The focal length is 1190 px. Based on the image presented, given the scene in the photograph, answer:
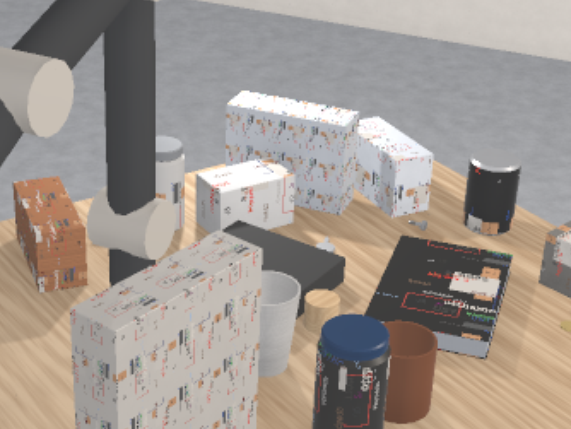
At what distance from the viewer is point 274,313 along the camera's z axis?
1.361 m

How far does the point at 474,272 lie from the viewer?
1601 mm

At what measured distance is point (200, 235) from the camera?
67.63 inches

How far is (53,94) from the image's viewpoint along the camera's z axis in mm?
1031

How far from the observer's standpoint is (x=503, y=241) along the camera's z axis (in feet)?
5.698

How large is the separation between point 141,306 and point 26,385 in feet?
1.250

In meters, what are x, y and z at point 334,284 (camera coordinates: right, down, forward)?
(0.065, 0.094, 1.594)

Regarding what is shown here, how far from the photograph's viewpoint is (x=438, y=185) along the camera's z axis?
1895mm

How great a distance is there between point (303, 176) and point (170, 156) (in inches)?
8.93

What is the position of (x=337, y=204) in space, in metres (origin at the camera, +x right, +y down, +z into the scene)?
(0.078, -0.015, 1.782)

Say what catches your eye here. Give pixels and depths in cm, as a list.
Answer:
- box (50, 235): 152.6 cm
- can (491, 192): 171.5 cm
- book (443, 293): 155.0 cm

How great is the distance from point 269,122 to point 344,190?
0.498 feet

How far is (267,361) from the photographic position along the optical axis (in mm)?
1400

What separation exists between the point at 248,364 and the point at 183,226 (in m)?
0.555

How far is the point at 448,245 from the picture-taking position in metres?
1.666
